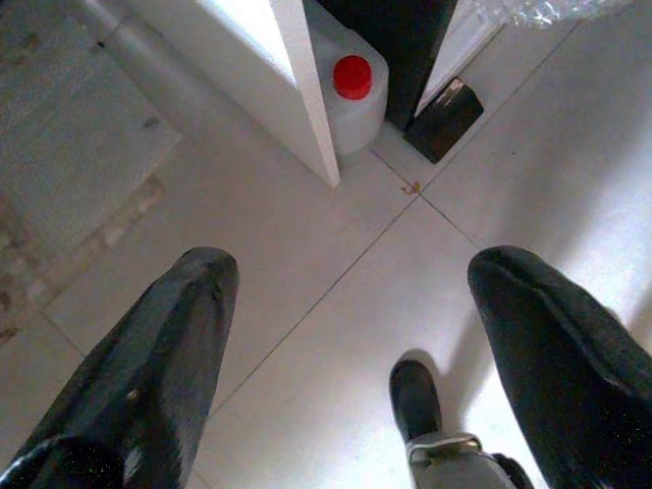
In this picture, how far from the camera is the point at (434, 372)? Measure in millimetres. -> 635
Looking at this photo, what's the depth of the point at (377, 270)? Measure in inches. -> 26
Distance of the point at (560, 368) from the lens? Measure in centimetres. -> 7
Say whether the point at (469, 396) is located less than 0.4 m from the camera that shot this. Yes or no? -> no
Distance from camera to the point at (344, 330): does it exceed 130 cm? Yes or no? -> no
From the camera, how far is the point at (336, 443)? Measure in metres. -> 0.64
